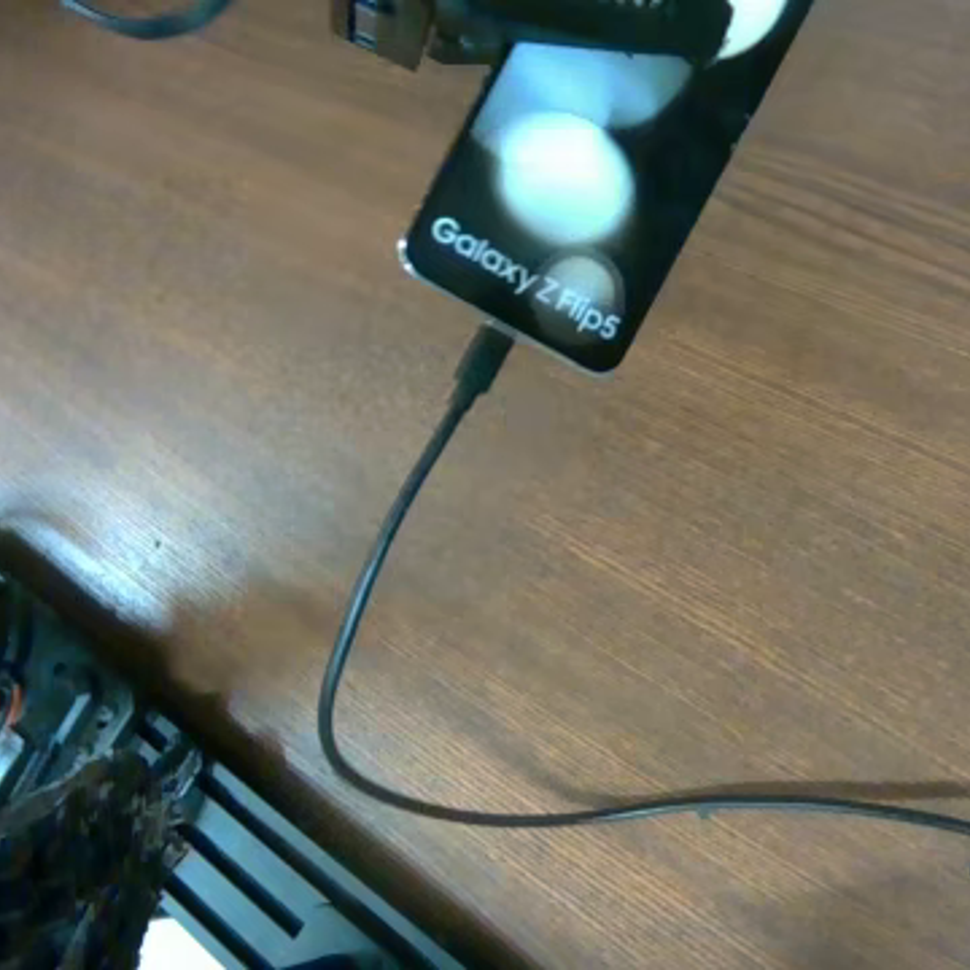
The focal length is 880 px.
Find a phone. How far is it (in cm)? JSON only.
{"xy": [588, 157], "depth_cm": 24.8}
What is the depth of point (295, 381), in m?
0.453
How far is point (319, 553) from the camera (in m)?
0.414
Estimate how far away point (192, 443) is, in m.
0.459
